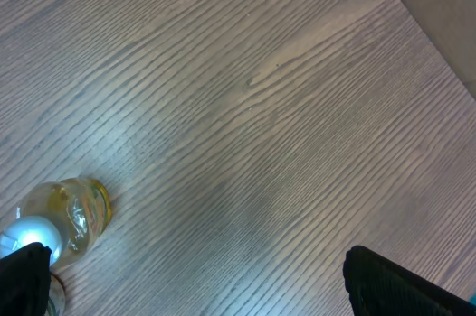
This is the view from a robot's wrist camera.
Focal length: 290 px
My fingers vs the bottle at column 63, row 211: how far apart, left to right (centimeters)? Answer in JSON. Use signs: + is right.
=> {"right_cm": -9.1}
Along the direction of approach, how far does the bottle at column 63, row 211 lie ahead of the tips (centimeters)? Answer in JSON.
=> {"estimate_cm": 8.3}
